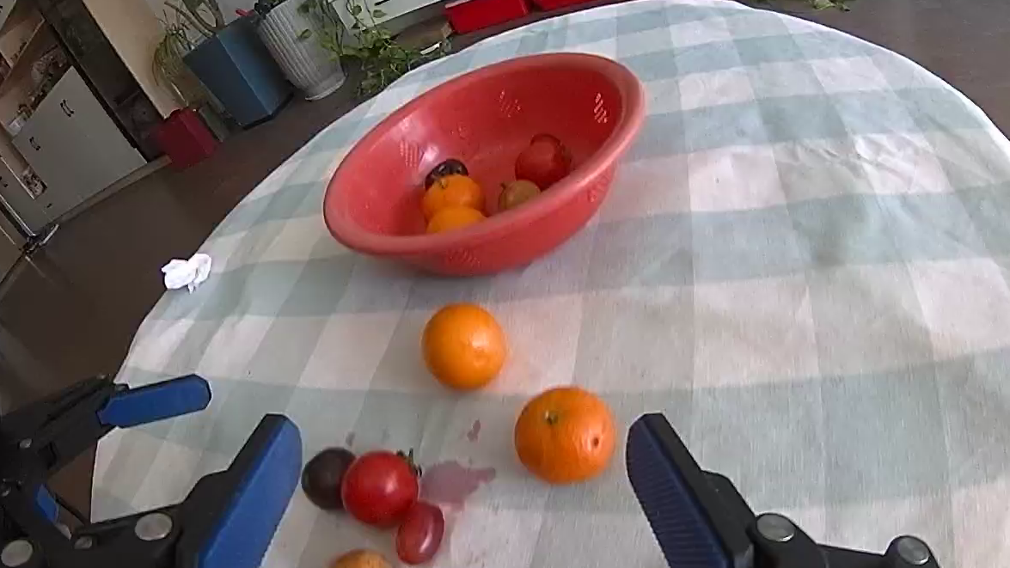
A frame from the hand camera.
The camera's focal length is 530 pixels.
What width must the gripper clear to close on the orange @ (567,432)? Give it in inches.
1.4
Find the distance between the orange @ (567,432) and the camera. Give it in inches.
7.0
Give an estimate of the distance between the red tomato @ (381,487) and the dark purple fruit @ (323,475). Give it in inches.
1.3
